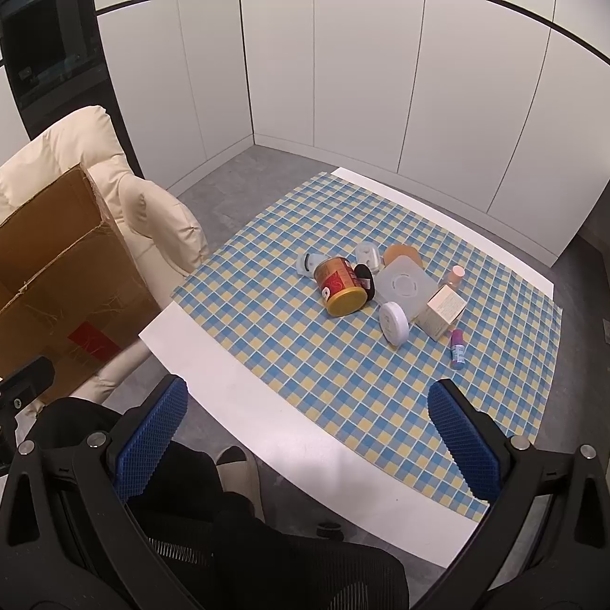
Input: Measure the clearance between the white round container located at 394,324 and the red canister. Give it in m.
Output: 0.024 metres
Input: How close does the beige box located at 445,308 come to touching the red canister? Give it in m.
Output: 0.075 metres
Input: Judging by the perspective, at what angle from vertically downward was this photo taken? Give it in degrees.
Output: 32 degrees
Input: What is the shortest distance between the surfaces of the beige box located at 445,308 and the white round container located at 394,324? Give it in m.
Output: 0.036 metres
